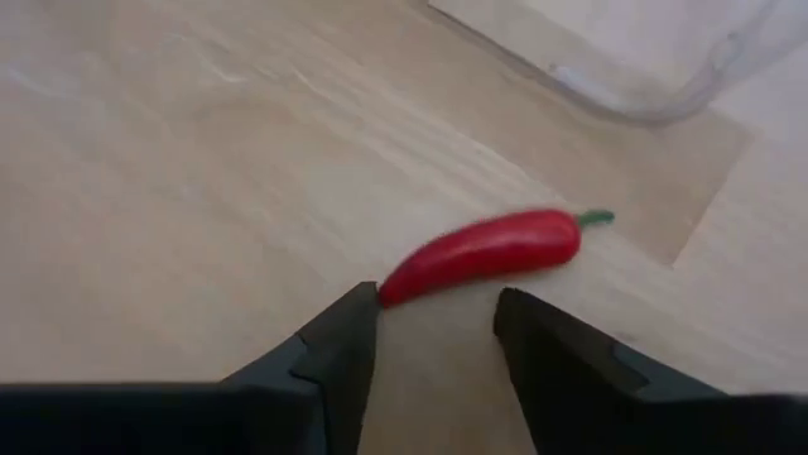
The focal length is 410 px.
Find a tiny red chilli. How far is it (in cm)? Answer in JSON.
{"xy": [525, 240], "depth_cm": 10.1}
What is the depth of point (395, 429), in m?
0.105
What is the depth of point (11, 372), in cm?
11.2
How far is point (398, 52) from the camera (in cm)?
13.0
